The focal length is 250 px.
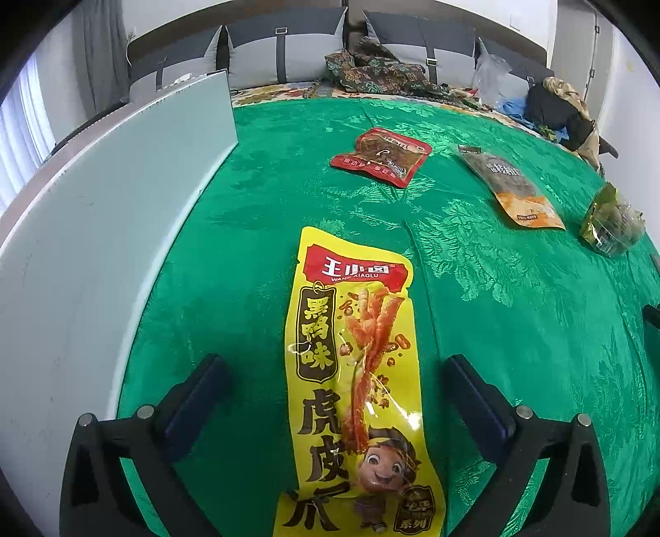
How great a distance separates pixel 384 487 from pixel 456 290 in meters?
0.111

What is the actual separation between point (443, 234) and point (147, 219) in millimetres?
201

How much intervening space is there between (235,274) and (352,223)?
8.4cm

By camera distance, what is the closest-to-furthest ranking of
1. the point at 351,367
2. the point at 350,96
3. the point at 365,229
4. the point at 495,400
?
the point at 495,400, the point at 351,367, the point at 365,229, the point at 350,96

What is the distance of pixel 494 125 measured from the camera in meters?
0.370

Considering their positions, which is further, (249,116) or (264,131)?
(249,116)

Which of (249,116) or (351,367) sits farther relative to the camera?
(249,116)

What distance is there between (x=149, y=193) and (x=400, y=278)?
0.166m

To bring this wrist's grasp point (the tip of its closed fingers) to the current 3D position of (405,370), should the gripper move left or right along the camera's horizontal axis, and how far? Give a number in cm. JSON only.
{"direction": "right", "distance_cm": 3.1}

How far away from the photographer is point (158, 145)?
12.5cm

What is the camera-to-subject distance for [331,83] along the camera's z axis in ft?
2.594

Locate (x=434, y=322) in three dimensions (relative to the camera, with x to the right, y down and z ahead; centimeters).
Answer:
(5.3, 2.0, 12.5)

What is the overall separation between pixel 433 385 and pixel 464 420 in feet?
0.085

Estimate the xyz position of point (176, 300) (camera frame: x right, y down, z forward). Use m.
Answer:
(-0.094, 0.010, 0.133)

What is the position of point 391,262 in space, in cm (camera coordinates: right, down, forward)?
(3.2, -1.1, 13.6)

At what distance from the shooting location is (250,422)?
3.75 inches

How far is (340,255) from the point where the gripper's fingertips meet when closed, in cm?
5.0

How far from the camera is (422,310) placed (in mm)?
129

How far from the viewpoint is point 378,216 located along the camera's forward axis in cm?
17.4

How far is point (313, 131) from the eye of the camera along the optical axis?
10.87 inches

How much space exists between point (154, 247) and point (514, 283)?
24.4 centimetres

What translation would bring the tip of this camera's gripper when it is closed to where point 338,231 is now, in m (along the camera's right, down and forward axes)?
(0.004, -0.069, 0.034)

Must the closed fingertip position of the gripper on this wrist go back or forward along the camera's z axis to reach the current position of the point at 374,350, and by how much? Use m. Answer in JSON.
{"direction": "back", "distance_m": 0.029}

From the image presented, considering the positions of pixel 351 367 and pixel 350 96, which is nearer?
pixel 351 367

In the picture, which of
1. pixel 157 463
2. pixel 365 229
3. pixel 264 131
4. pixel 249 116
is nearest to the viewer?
pixel 157 463

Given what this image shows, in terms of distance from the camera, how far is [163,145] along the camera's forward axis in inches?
5.15

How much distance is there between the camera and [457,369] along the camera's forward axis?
94mm
